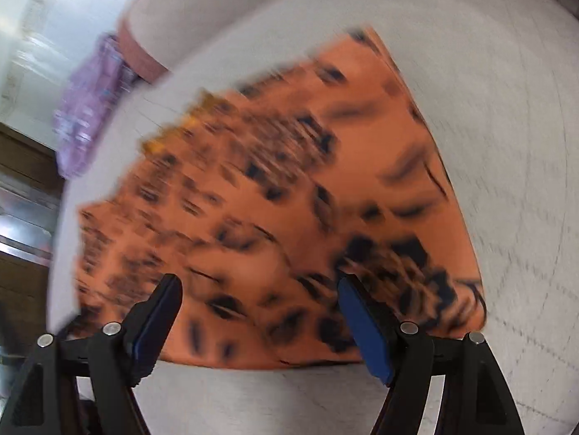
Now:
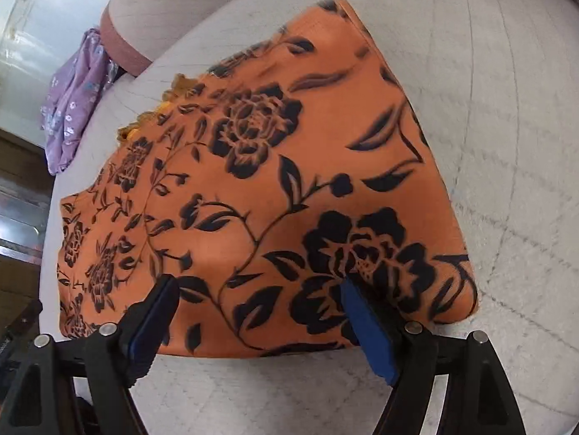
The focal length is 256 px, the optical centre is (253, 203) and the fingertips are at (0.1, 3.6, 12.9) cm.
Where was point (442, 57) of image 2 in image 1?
[462, 91]
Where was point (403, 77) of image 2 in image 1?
[427, 111]
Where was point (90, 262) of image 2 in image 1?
[112, 272]
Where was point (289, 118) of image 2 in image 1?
[321, 146]
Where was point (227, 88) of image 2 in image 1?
[257, 110]
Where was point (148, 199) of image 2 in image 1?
[177, 216]
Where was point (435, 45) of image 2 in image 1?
[456, 77]
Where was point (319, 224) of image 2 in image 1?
[348, 249]
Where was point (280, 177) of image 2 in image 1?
[313, 203]
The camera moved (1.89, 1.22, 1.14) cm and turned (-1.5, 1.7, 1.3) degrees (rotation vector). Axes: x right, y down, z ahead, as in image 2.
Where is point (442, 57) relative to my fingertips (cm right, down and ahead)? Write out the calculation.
Match in image 1: (462, 91)
Lens distortion: too large to triangulate
Depth by eye ≈ 12.3 cm
Right of the camera ≈ 13.7 cm
Down from the camera ≈ -10.5 cm
Offset = (right, down, depth) − fingertips = (13.7, -10.5, 12.3) − (0.1, 3.6, 12.9) = (13.6, -14.1, -0.6) cm
Between the fingers? no
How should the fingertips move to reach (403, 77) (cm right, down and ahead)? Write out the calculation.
Match in image 1: (427, 111)
Lens distortion: too large to triangulate
Depth by eye ≈ 14.2 cm
Right of the camera ≈ 10.6 cm
Down from the camera ≈ -9.0 cm
Offset = (right, down, depth) − fingertips = (10.6, -9.0, 14.2) − (0.1, 3.6, 12.9) = (10.5, -12.6, 1.3) cm
Between the fingers? no
